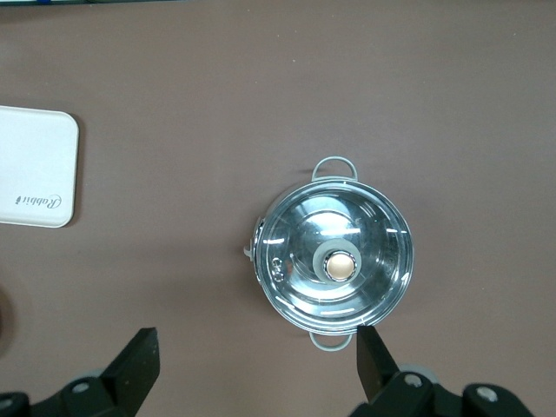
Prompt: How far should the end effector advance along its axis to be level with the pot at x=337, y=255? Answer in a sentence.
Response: To be level with the pot at x=337, y=255, the gripper must still advance 30 centimeters.

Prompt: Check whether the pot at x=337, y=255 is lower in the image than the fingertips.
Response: No.

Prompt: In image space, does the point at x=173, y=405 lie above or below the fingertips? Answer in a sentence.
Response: The point at x=173, y=405 appears below the fingertips in the 2D image.

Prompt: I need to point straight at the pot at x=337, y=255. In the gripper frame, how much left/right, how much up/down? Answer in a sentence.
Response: The sideways and vertical offset from the gripper's axis to the pot at x=337, y=255 is 9 centimeters to the right and 4 centimeters down.

